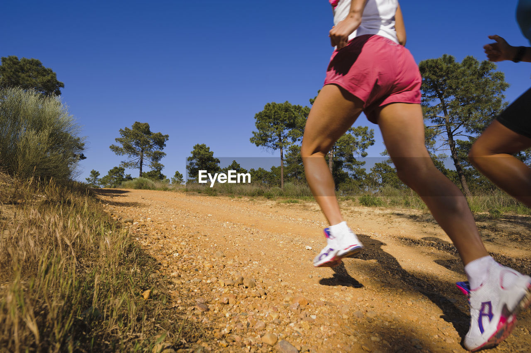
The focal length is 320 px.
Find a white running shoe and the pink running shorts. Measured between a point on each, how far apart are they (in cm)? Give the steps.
White running shoe: at (337, 249), depth ≈ 135.5 cm
Pink running shorts: at (375, 72), depth ≈ 127.9 cm
Gap in the image plane ≈ 74.2 cm
Depth gap = 135.5 - 127.9 = 7.6 cm
Total distance = √(gap in the image plane² + depth gap²) = √(74.2² + 7.6²) = 74.6 cm
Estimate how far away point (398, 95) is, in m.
1.333
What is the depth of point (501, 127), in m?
1.303
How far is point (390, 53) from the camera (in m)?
1.306
